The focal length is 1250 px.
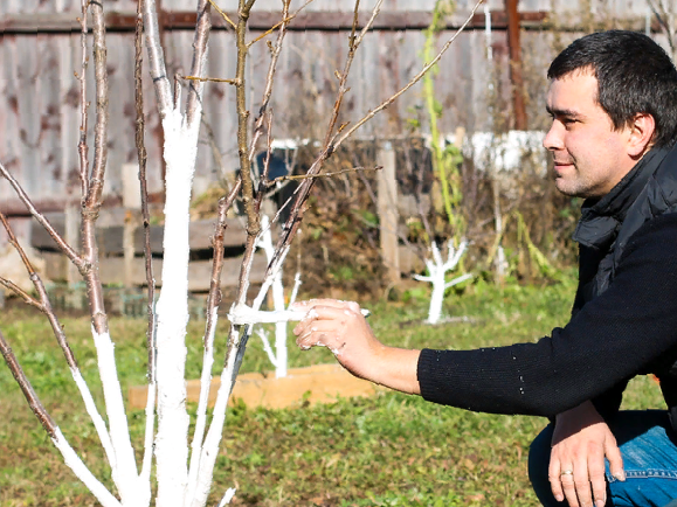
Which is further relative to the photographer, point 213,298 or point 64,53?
point 64,53

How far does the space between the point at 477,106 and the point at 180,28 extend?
2.54 meters

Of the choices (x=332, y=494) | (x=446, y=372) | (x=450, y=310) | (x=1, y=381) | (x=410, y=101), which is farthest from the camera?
(x=410, y=101)

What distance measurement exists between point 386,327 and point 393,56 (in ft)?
11.4

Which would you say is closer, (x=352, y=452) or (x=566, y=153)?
(x=566, y=153)

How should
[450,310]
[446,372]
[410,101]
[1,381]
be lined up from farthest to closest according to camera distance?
1. [410,101]
2. [450,310]
3. [1,381]
4. [446,372]

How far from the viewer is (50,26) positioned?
10235 millimetres

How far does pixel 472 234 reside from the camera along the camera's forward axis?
9209 millimetres

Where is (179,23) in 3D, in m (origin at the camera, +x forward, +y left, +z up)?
(10.36, 1.30, 1.88)

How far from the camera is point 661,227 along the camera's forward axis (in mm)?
2577

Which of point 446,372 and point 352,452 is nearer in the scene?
point 446,372

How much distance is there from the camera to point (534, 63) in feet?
33.5

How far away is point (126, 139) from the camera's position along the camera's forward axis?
34.6 ft

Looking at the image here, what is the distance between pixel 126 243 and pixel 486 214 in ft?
8.76

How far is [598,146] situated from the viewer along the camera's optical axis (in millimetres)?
2753

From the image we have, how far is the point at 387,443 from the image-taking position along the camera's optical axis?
17.6ft

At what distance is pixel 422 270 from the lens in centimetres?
946

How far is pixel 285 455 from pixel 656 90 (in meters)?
2.97

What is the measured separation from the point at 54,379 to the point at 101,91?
4562 millimetres

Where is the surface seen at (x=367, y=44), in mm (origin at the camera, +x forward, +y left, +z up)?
(10454, -248, 1746)

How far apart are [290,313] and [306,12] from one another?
814 cm

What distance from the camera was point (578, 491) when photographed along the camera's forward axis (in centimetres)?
281

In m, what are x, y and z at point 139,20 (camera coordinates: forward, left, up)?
(2.62, 0.41, 0.48)
